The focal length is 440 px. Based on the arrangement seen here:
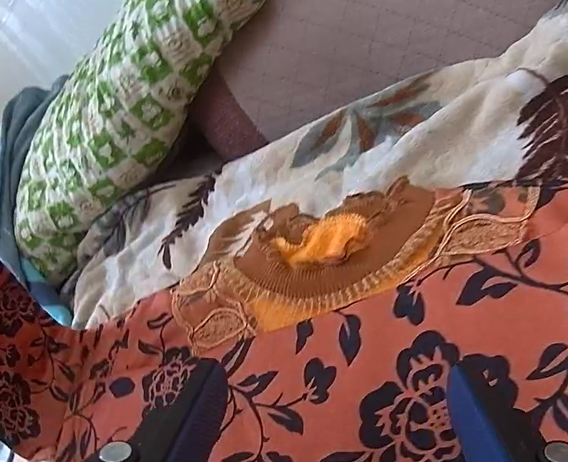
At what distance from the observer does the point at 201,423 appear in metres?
0.094

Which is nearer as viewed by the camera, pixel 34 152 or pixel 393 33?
pixel 393 33

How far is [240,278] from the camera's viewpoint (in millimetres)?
332

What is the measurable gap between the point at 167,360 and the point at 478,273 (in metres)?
0.248

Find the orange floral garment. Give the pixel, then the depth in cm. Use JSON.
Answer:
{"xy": [408, 417], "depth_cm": 19.0}

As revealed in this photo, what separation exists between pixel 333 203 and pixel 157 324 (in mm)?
179

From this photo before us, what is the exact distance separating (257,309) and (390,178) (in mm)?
136

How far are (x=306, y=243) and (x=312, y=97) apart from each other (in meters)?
0.212

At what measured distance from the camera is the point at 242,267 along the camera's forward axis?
1.119ft

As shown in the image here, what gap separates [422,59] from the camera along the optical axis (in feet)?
1.319

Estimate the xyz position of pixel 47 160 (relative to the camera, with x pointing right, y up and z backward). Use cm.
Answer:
(-32.9, 9.9, -54.2)

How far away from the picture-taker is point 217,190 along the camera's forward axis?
490 millimetres

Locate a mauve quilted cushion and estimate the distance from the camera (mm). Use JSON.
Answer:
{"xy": [398, 1], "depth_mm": 377}

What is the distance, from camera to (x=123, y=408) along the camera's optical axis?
31.6cm

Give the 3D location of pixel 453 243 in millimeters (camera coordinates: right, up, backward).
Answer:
(99, -7, -246)

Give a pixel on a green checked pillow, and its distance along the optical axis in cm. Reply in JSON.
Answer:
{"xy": [138, 87], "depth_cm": 44.2}

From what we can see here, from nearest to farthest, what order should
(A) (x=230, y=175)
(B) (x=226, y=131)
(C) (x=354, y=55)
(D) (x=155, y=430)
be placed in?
(D) (x=155, y=430) → (C) (x=354, y=55) → (A) (x=230, y=175) → (B) (x=226, y=131)

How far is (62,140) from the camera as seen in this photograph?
514 mm

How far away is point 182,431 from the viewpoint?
85mm

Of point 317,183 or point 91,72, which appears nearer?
point 317,183
